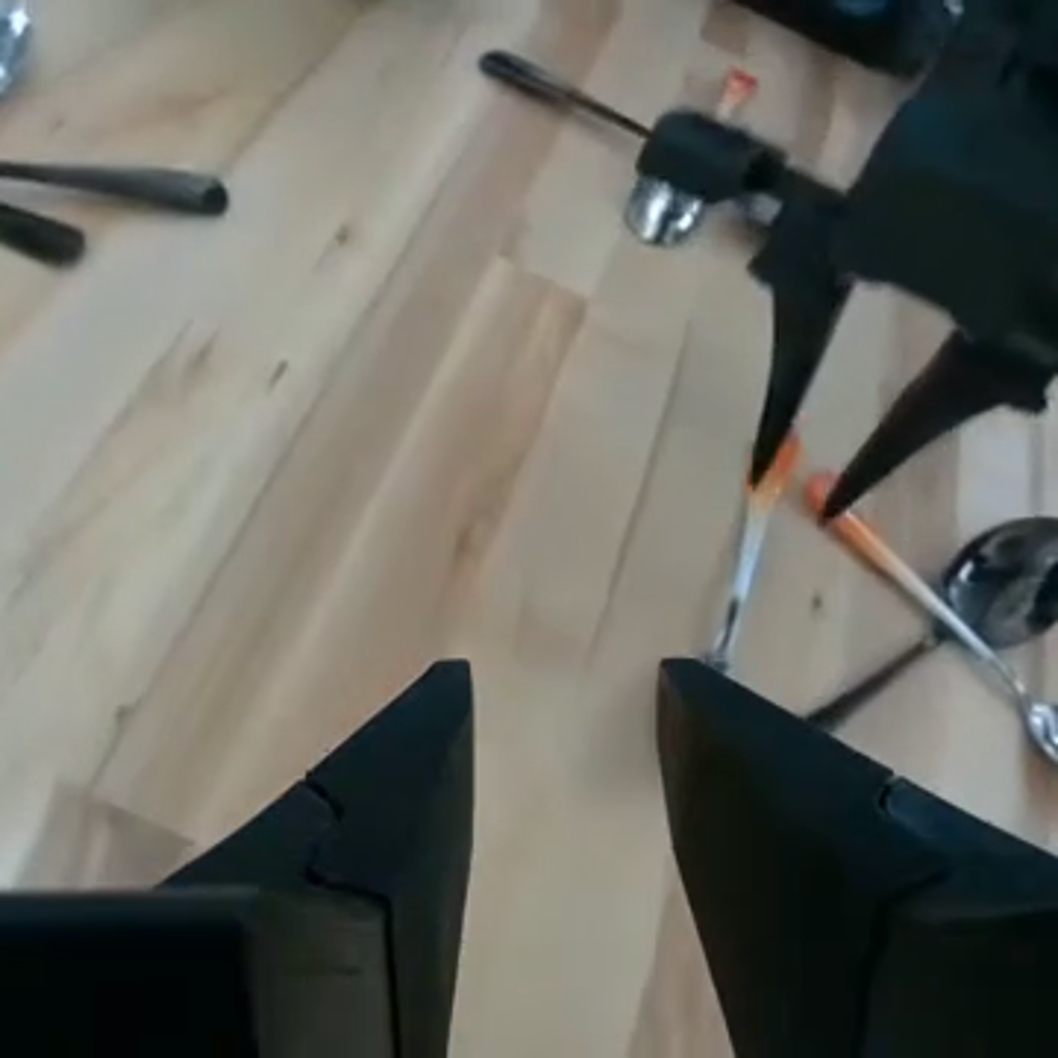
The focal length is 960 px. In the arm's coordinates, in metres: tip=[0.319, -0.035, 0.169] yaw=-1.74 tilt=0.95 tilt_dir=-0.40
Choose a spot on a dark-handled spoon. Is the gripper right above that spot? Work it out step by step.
Dark-handled spoon: pixel (1015, 574)
Spot straight below the gripper: (324, 953)
Error right in the image ≈ 0.245 m
Error up in the image ≈ 0.138 m
Image right, in the arm's axes = (cos(yaw), sin(yaw)) = (cos(-1.74), sin(-1.74)) = (-0.168, -0.986)
Image up, in the arm's axes = (-sin(yaw), cos(yaw)) = (0.986, -0.168)
Move = error right × image right + error up × image up = 0.245 × (-0.168, -0.986) + 0.138 × (0.986, -0.168) = (0.095, -0.265) m
New position = tip + move = (0.319, -0.035) + (0.095, -0.265) = (0.414, -0.300) m
Distance to move = √(0.095² + (-0.265)²) = 0.282 m
Lined up (within 0.02 m)? 0.282 ≥ 0.02, so no
